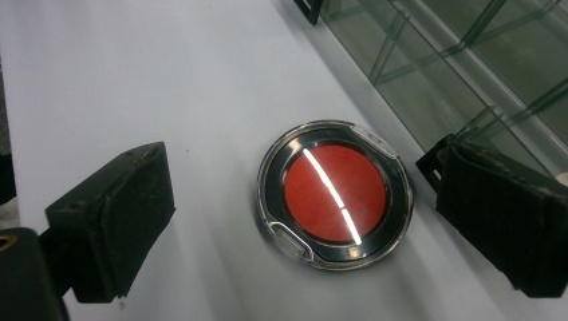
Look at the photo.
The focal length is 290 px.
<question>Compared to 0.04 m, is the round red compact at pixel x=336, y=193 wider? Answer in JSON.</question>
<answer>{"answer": true}</answer>
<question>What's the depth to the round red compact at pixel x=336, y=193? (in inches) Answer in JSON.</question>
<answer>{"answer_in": 4.6}</answer>
